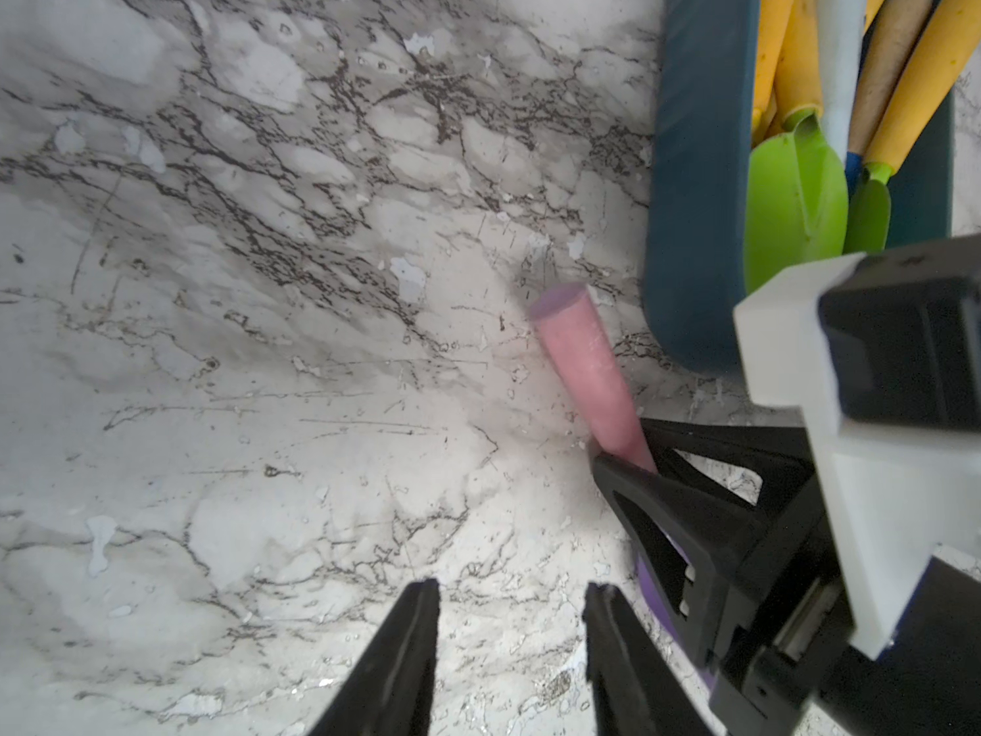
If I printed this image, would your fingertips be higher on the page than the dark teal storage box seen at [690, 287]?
no
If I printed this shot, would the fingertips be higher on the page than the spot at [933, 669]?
yes
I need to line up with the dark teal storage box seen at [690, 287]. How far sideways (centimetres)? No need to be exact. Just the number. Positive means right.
8
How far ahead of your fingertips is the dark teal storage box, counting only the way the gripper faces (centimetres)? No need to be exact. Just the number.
11
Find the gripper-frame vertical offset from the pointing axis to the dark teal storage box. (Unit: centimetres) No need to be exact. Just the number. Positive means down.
-3
